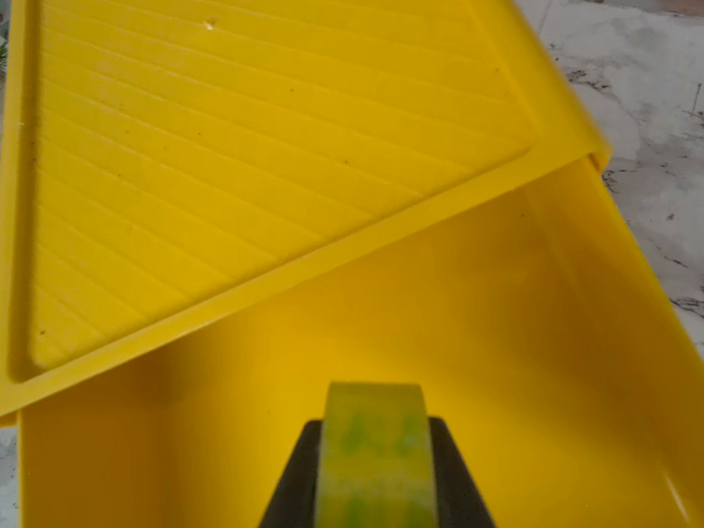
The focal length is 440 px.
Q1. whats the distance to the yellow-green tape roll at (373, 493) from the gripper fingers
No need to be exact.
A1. 3 centimetres

